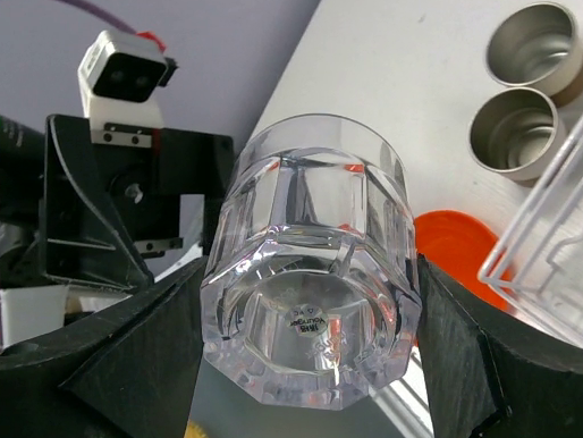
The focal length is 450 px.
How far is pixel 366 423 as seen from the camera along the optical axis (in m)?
0.515

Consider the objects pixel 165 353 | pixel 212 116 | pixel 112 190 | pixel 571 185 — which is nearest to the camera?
pixel 165 353

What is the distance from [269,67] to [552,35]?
486 mm

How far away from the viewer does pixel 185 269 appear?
13.8 cm

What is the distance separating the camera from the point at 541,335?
0.273 ft

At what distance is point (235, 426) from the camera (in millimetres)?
681

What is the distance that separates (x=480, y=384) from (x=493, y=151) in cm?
38.7

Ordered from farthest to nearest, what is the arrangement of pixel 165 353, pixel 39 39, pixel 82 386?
1. pixel 39 39
2. pixel 165 353
3. pixel 82 386

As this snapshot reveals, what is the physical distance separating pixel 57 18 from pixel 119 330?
0.635 metres

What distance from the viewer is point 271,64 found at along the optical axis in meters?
0.779

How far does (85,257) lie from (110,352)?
0.220m

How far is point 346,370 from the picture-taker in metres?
0.134

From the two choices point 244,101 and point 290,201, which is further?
point 244,101

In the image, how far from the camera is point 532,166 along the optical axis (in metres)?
0.364

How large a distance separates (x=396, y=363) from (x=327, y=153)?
69mm

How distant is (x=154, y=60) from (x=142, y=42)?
0.62 inches

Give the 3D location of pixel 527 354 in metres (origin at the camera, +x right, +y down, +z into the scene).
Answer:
(0.039, 0.023, 0.071)

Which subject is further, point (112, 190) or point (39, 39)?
point (39, 39)

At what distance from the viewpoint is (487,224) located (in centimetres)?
45.4

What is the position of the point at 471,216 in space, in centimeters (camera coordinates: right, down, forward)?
(18.8, -0.3, 45.3)

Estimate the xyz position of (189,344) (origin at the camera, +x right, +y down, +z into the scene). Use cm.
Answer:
(-2.9, 3.6, 13.1)

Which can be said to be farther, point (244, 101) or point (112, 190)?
point (244, 101)

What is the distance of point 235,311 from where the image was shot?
128 millimetres
